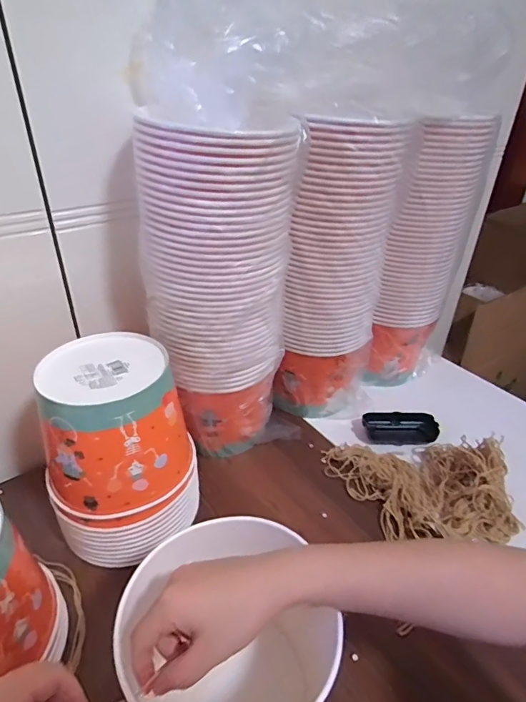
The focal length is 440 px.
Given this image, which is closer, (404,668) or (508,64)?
(404,668)

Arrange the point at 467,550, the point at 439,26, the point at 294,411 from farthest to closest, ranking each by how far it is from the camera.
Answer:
the point at 294,411 → the point at 439,26 → the point at 467,550

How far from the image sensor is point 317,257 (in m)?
0.554

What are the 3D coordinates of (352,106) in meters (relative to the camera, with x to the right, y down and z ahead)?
(0.095, -0.258, 0.468)

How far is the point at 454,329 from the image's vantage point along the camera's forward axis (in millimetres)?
1234

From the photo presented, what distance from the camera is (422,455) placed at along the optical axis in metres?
0.652

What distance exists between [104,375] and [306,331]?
0.930 feet

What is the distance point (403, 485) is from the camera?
1.893 feet

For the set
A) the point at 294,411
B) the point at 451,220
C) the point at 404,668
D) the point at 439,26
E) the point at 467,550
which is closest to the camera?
the point at 467,550

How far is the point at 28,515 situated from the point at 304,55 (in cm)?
60.7

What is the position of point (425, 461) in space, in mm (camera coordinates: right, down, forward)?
(233, 158, 635)

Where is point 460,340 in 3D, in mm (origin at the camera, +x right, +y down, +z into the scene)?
(555, -29, 1244)

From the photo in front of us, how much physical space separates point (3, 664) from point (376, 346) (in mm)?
618

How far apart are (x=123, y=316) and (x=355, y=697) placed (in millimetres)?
480

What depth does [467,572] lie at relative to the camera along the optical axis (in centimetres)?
32.6

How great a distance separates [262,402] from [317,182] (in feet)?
0.982

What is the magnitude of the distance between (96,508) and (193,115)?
402 mm

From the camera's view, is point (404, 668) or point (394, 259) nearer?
point (404, 668)

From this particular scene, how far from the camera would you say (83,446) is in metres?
0.417

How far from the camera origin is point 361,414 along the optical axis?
717 mm

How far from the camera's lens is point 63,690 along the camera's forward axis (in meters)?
0.271

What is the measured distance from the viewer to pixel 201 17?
45.4cm

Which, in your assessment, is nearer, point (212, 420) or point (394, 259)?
point (212, 420)
